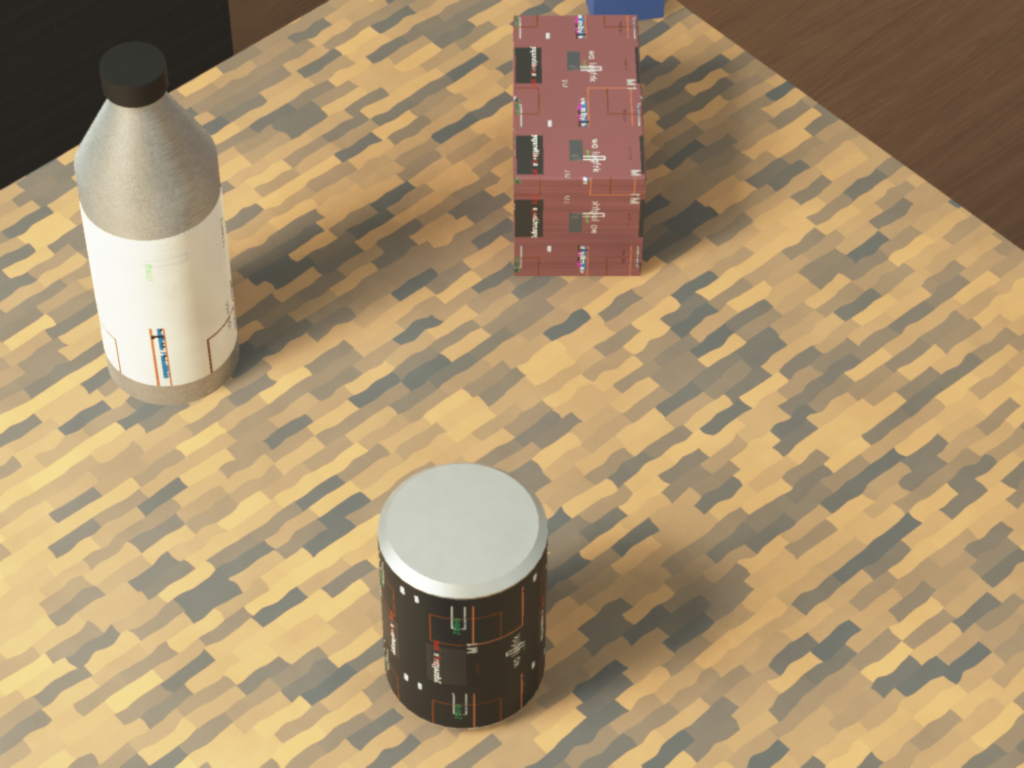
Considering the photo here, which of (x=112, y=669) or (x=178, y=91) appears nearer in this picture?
(x=112, y=669)

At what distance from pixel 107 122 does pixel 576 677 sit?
1.096 ft

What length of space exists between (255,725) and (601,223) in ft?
1.064

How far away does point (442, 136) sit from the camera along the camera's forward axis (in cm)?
147.7

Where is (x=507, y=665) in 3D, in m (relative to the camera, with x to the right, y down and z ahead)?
(-0.002, 0.125, 1.195)

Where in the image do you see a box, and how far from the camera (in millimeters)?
(577,146), 1369 millimeters

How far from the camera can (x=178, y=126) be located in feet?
4.075

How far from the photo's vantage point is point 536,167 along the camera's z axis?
135.9 cm

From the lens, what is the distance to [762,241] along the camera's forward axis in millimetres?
1427

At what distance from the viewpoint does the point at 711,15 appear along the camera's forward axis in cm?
246.8

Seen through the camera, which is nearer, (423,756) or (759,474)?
(423,756)

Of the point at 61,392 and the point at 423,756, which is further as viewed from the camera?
the point at 61,392

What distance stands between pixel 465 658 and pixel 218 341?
0.244 m

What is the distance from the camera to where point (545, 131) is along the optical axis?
4.514ft

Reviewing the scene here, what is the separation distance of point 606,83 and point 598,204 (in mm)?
72

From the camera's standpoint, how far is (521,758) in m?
1.219

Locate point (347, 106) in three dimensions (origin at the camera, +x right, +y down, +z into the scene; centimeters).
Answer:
(-9.1, -15.3, 149.2)

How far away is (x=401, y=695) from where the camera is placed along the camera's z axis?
4.025 feet
